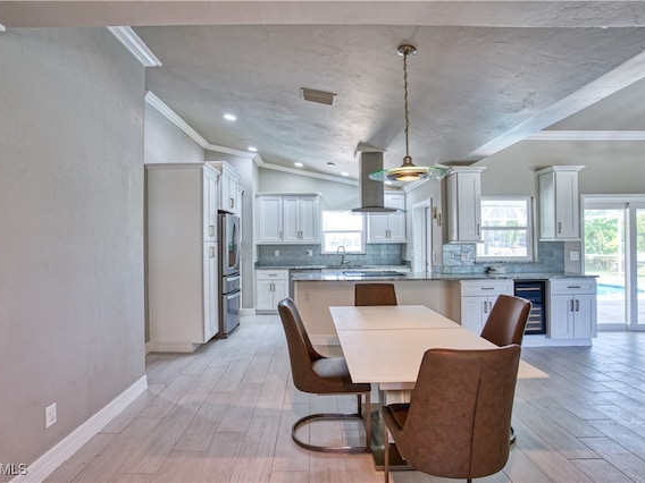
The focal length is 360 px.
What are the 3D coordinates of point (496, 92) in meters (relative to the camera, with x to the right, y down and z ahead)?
(1.31, -1.12, 2.74)

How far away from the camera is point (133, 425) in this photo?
2536 mm

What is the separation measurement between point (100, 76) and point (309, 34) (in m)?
1.56

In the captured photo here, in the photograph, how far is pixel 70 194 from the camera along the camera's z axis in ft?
7.36

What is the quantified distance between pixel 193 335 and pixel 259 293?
2.35 metres

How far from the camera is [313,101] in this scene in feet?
11.4

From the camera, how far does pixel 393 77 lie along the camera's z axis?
2743 millimetres

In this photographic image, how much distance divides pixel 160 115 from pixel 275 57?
8.56 ft

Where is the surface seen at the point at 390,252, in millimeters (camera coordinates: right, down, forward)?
(1354, 216, 7289)

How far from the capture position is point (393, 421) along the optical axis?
1.70 meters

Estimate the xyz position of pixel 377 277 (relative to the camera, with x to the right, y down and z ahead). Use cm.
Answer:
(69, 45, 457)

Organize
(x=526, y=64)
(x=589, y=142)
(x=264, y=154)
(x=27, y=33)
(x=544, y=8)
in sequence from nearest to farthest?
(x=544, y=8)
(x=27, y=33)
(x=526, y=64)
(x=589, y=142)
(x=264, y=154)

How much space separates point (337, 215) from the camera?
7250 mm

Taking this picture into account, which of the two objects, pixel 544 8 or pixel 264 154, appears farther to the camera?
pixel 264 154

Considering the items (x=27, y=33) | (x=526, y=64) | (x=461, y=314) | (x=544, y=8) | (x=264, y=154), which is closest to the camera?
(x=544, y=8)

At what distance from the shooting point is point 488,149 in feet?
13.9

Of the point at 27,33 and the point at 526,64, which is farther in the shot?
the point at 526,64

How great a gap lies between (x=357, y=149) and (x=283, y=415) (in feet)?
10.8

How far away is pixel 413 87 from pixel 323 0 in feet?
5.05

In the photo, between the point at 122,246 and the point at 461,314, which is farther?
the point at 461,314

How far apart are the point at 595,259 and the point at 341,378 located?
197 inches

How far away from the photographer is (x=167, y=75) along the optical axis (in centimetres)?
360

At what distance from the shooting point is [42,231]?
78.3 inches
